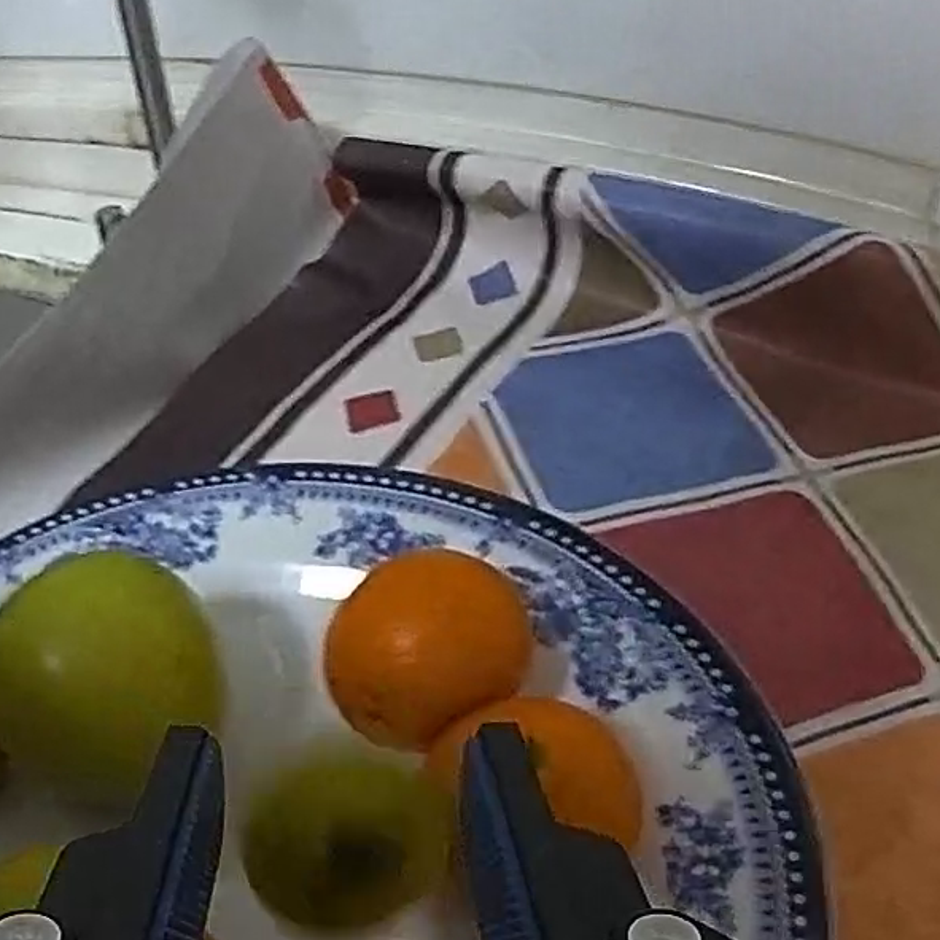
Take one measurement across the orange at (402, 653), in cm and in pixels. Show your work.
Real size ≈ 4.1 cm
Edge pixels: (333, 696), (516, 585)
Size in pixels = √((516 − 333)² + (696 − 585)²) = 214 px
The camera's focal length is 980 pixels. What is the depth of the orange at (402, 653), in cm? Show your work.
Depth = focal length × real size / size in pixels = 980 × 4.1 / 214 = 18.8 cm
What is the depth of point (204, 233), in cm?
29.3
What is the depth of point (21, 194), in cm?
43.9
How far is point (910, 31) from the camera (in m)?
0.228
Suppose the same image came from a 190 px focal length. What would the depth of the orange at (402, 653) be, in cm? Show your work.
Depth = focal length × real size / size in pixels = 190 × 4.1 / 214 = 3.6 cm
